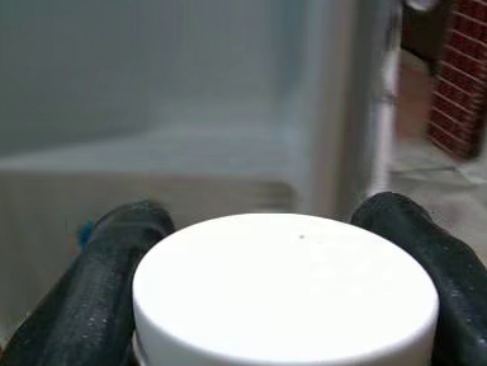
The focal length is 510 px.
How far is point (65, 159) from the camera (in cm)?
47.5
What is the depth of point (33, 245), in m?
0.58
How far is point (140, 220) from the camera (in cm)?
8.4
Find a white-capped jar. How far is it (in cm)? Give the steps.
Position in the image: (287, 325)
Edge pixels: (137, 355), (429, 355)
Size in pixels = 429 - 137 = 292 px
Real size ≈ 3.4 cm
Depth = focal length * real size / size in pixels = 510 * 3.4 / 292 = 5.9 cm
